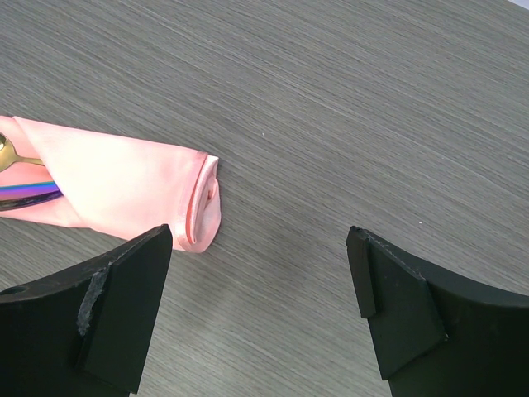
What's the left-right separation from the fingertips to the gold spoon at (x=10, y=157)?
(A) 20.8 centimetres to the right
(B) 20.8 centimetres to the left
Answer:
B
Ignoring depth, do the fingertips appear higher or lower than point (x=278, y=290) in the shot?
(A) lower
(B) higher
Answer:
B
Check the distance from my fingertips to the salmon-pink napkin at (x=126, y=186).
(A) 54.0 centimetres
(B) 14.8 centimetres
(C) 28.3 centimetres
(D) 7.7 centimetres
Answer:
B
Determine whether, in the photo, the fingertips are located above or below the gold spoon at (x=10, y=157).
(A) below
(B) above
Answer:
A
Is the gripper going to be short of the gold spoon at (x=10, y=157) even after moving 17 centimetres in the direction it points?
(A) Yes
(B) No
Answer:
B
